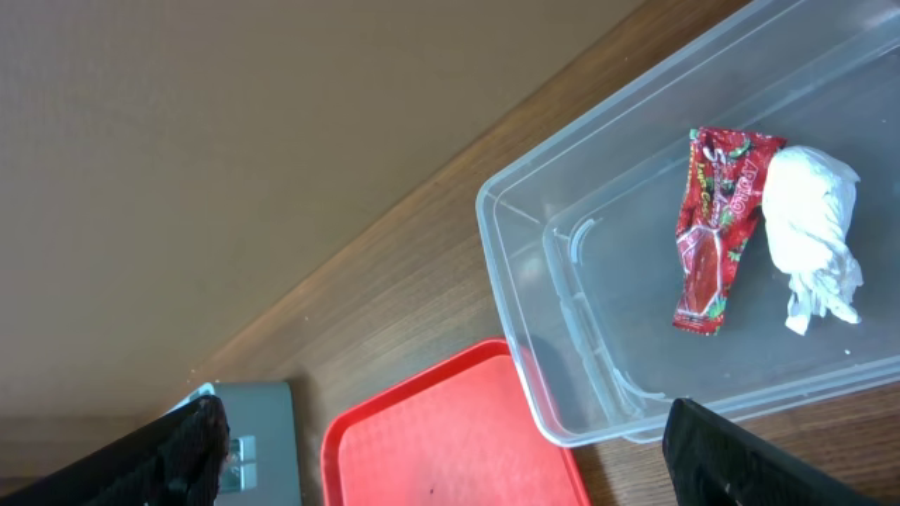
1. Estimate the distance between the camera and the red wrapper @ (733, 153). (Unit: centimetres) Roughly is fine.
30 centimetres
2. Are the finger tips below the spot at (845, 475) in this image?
no
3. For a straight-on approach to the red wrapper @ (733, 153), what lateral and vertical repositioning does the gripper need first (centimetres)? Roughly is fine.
right: 19 centimetres, up: 1 centimetre
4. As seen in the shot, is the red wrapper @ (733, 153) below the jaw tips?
no
